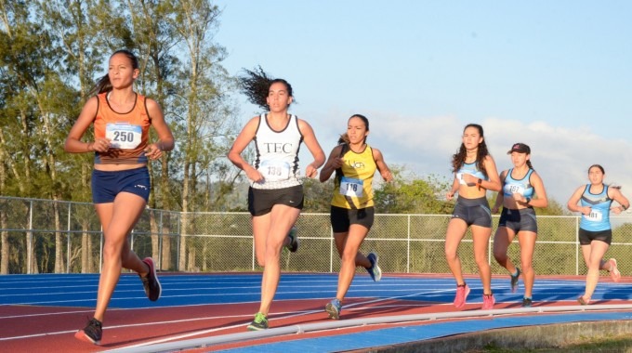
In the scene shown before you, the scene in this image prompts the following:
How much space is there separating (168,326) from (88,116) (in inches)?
97.4

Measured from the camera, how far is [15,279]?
2138cm

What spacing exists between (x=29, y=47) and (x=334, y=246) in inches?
774

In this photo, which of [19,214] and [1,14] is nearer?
[19,214]

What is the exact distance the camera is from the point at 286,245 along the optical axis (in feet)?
35.1

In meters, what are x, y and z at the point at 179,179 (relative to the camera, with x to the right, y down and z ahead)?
(-6.03, 0.14, 46.25)

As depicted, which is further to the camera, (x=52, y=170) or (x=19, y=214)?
(x=52, y=170)

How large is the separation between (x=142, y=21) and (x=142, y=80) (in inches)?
101

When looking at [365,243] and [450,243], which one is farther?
[365,243]

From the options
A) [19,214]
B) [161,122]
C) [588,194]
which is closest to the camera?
[161,122]

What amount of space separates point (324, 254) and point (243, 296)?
19.6 m

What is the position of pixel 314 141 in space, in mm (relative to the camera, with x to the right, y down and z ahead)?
(-13, -317, 9500)

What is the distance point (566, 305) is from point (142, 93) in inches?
1303

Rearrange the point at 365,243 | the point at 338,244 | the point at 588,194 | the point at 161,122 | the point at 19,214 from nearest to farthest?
the point at 161,122 < the point at 338,244 < the point at 588,194 < the point at 19,214 < the point at 365,243

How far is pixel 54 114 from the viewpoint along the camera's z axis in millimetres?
46438

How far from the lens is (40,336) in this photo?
868 cm

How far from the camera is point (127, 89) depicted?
8.11 metres

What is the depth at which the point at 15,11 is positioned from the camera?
157ft

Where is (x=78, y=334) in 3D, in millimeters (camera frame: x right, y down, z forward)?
(-1712, 1142, 7523)

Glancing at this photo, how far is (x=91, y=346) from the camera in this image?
776cm

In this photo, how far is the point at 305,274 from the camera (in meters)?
28.6

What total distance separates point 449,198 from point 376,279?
147 cm

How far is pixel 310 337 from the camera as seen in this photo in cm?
860
